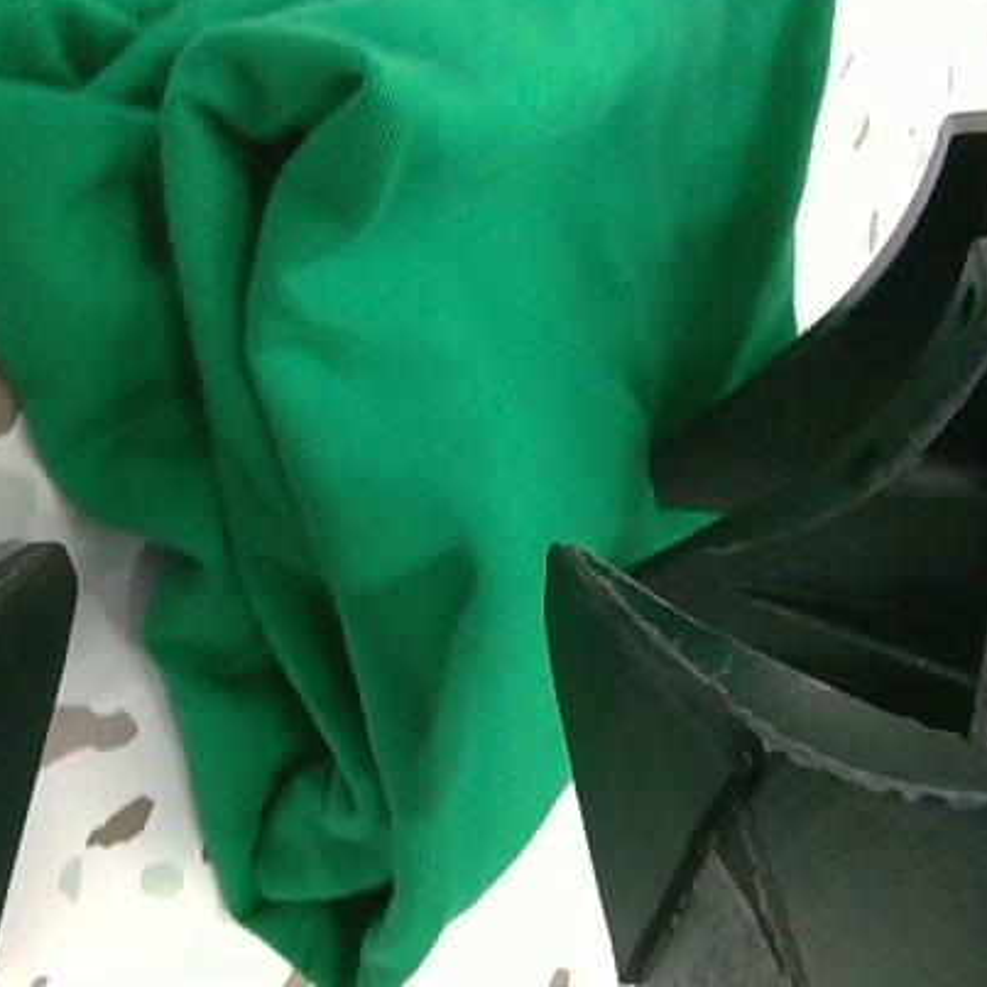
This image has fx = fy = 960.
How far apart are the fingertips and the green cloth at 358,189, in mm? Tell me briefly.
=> The straight-line distance between the gripper tips and the green cloth at 358,189 is 59 mm.
